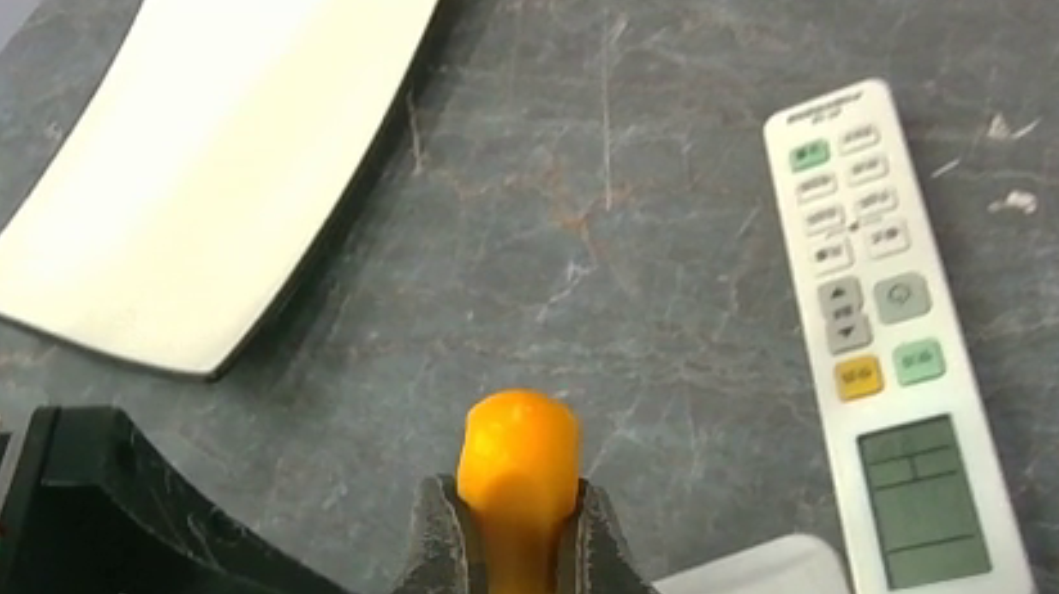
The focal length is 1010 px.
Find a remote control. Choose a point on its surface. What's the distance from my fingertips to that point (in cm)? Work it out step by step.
Where the fingertips would meet: at (527, 508), depth ≈ 14.9 cm
Remote control: at (934, 538), depth ≈ 21.6 cm
Ahead = object depth − fingertip depth = 21.6 − 14.9 = 6.7 cm
Right of the fingertips ≈ 8.7 cm
Down from the fingertips ≈ 1.5 cm
Distance = √(ahead² + right² + down²) = √(6.7² + 8.7² + 1.5²) = 11.1 cm
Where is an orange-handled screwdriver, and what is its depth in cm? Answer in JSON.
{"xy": [515, 471], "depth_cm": 12.6}
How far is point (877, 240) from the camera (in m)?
0.25
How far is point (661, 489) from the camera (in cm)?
27.2
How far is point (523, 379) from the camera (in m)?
0.31
